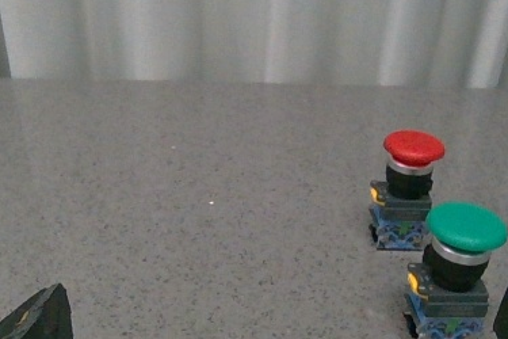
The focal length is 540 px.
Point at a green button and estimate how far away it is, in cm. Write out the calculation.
Pixel: (466, 227)
Endpoints: (428, 227), (505, 227)
Span in pixels = 505 - 428 = 77 px
Physical span ≈ 3.5 cm
Distance = focal length · physical span / span in pixels = 540 · 3.5 / 77 = 24.5 cm
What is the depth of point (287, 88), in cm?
65.2
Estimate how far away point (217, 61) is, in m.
0.681
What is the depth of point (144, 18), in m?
0.628
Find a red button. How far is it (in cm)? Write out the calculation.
Pixel: (412, 148)
Endpoints: (386, 149), (445, 149)
Span in pixels = 445 - 386 = 59 px
Physical span ≈ 3.6 cm
Distance = focal length · physical span / span in pixels = 540 · 3.6 / 59 = 32.9 cm
